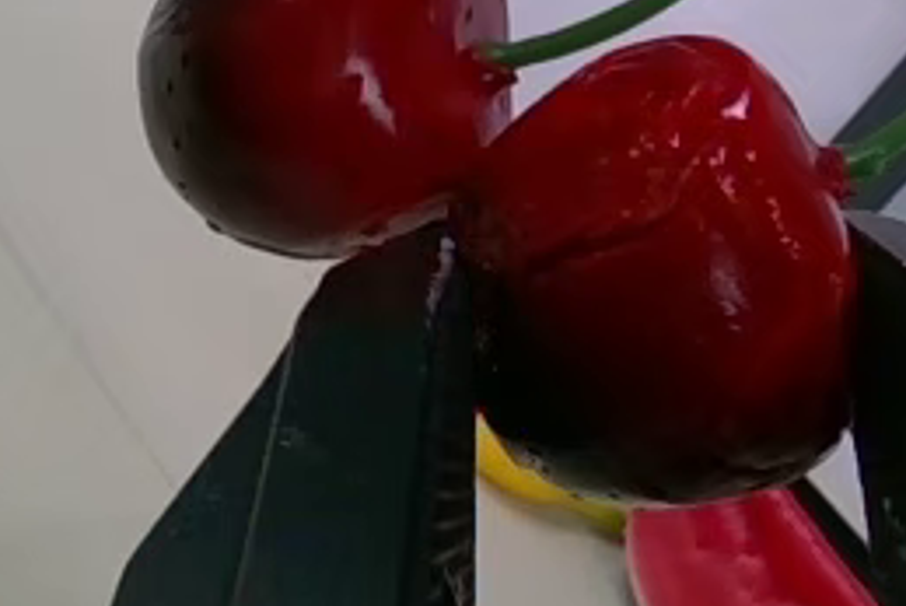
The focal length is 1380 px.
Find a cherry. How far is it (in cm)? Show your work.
Position in the image: (323, 92)
Edge pixels: (140, 102), (492, 43)
Size in the image = √((492 - 140)² + (102 - 43)²) = 357 px
Actual size ≈ 2.7 cm
Distance from the camera = focal length · actual size / size in the image = 1380 · 2.7 / 357 = 10.4 cm
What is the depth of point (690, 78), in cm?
9.1
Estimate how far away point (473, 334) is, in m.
0.090
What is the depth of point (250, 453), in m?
0.070
